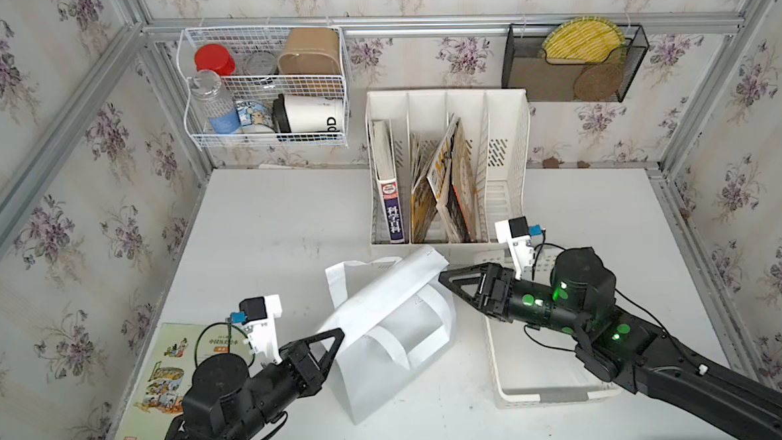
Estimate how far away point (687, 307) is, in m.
0.986
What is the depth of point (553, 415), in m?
0.845
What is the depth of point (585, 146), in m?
1.236
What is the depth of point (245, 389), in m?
0.524
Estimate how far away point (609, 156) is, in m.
1.266
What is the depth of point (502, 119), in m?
1.041
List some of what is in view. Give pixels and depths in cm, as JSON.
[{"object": "brown woven round coaster", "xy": [592, 82], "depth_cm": 98.8}, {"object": "clear plastic bottle", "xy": [215, 107], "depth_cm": 92.9}, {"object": "red lidded jar", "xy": [216, 57], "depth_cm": 93.0}, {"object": "white black cup", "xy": [294, 114], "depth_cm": 95.1}, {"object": "colourful history book in organizer", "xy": [462, 208], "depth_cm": 96.3}]
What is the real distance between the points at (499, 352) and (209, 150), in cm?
86.8
